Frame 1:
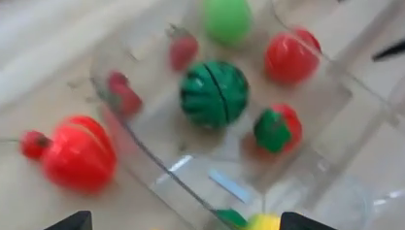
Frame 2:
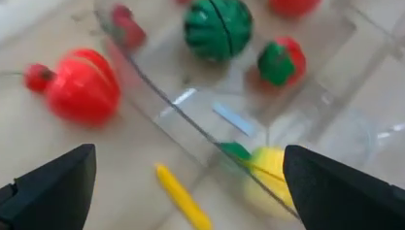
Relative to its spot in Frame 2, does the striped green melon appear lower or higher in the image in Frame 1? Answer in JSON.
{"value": "lower"}
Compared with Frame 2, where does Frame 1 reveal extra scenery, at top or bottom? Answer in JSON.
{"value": "top"}
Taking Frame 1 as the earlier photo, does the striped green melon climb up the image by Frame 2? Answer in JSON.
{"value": "yes"}
